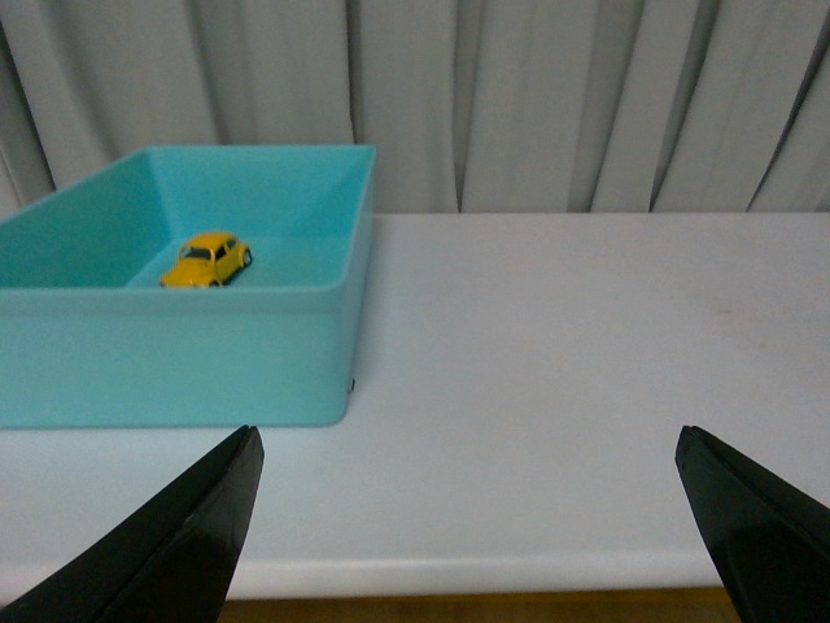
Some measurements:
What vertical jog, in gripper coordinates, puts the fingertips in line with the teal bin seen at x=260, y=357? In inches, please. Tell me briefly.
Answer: It's 3.9 inches down in the gripper's frame.
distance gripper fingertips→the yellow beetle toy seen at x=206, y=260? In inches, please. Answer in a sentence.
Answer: Right now, the yellow beetle toy seen at x=206, y=260 is 17.2 inches from the gripper tips.
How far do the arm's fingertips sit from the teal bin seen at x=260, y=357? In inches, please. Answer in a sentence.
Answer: From the end effector fingertips to the teal bin seen at x=260, y=357 it is 8.7 inches.
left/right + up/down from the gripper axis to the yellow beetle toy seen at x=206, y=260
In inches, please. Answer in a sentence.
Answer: It's 8.0 inches left and 4.9 inches down in the gripper's frame.
